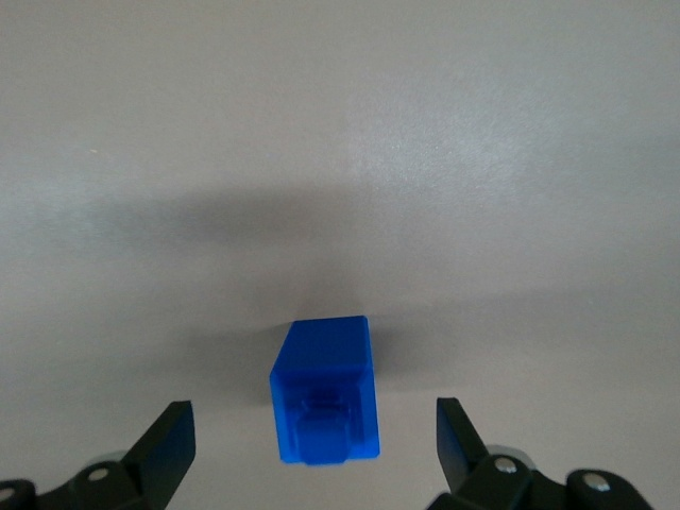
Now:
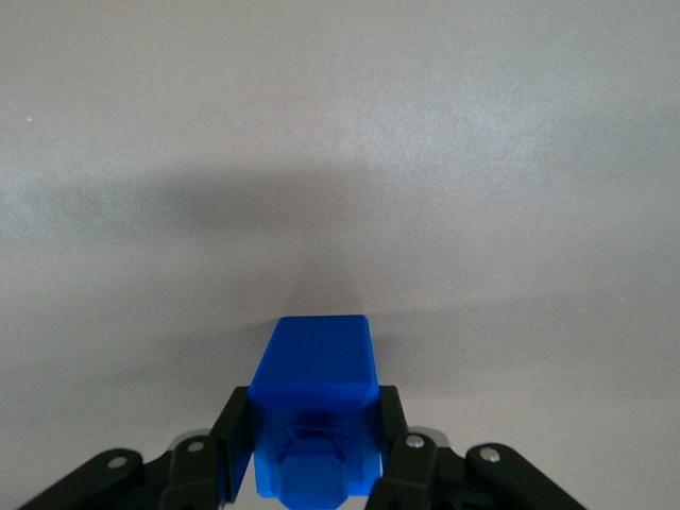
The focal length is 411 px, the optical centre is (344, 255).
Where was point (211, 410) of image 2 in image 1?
[238, 397]
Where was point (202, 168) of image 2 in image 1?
[234, 190]
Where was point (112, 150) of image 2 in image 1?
[160, 175]
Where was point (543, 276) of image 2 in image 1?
[523, 282]
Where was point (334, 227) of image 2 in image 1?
[344, 240]
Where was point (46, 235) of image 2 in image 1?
[103, 246]
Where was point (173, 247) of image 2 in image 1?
[209, 256]
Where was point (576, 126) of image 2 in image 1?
[547, 155]
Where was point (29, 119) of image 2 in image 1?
[94, 151]
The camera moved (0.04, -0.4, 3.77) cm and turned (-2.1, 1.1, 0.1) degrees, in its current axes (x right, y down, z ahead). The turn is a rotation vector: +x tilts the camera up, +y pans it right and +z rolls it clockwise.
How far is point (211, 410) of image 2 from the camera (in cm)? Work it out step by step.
In image 1: (238, 397)
Lens distortion: small
Corrected for the turn = (238, 397) rotated by (2.1, -1.1, -0.1) degrees = (231, 381)
Parallax in y = 381 - 410 = -29 px
Pixels from centre = 381 - 255 = 126 px
Depth = (focal length * move down - pixels from centre * move ahead) / parallax = (411 * (-0.4) - 126 * 3.77) / (-29) = (-164.4 - 475.02) / (-29) = -639.42 / (-29) = 22.0 cm
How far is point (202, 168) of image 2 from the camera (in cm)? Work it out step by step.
In image 1: (234, 190)
Lens distortion: small
Corrected for the turn = (234, 190) rotated by (2.1, -1.1, -0.1) degrees = (225, 174)
Parallax in x = 225 - 202 = 23 px
Pixels from centre = 225 - 344 = -119 px
Depth = (focal length * move right - pixels from centre * move ahead) / parallax = (411 * 0.04 - (-119) * 3.77) / 23 = (16.44 - (-448.63)) / 23 = 465.07 / 23 = 20.2 cm
